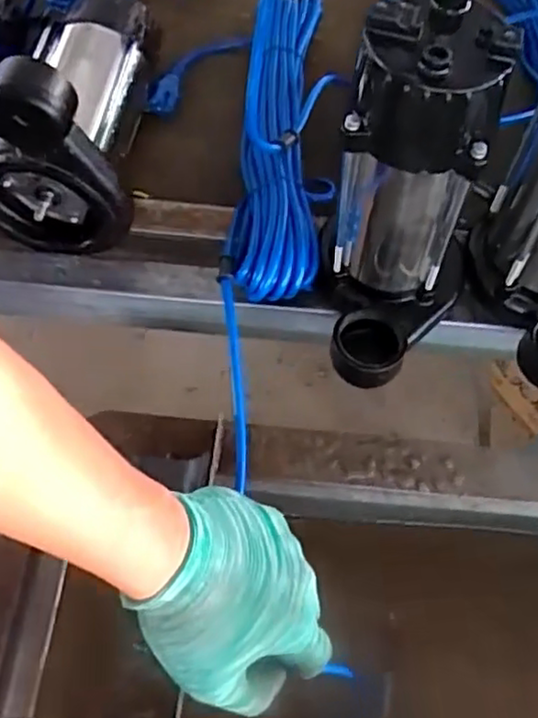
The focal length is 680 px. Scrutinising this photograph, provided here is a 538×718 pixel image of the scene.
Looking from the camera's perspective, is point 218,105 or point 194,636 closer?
point 194,636

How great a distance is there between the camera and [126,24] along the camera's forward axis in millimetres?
601

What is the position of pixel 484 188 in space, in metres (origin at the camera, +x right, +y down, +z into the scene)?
(0.183, -0.145, 0.562)

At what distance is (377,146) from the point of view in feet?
1.31

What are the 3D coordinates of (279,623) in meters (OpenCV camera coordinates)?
(0.006, 0.149, 0.387)

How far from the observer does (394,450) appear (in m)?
0.51

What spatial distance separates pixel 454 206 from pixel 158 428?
26.3 cm

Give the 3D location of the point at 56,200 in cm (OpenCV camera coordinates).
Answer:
(-17.0, -12.7, 55.7)

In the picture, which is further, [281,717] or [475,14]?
[281,717]

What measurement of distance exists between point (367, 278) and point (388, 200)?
7.7 cm

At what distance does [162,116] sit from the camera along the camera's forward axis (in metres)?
0.67

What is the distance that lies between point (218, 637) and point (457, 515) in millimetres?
240

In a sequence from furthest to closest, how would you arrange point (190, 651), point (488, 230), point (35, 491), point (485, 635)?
1. point (485, 635)
2. point (488, 230)
3. point (190, 651)
4. point (35, 491)

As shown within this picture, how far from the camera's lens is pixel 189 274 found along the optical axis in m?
0.58

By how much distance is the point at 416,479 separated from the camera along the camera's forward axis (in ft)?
1.64

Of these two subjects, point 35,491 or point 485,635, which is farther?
point 485,635

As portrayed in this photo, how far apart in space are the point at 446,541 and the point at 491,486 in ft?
0.67

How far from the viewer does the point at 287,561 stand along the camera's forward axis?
1.347 ft

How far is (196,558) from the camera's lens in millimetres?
379

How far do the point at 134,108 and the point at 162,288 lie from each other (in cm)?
16.9

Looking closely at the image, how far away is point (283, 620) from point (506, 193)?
0.36 meters

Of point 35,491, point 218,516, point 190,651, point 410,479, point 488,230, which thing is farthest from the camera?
point 488,230

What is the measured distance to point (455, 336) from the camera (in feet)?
1.85
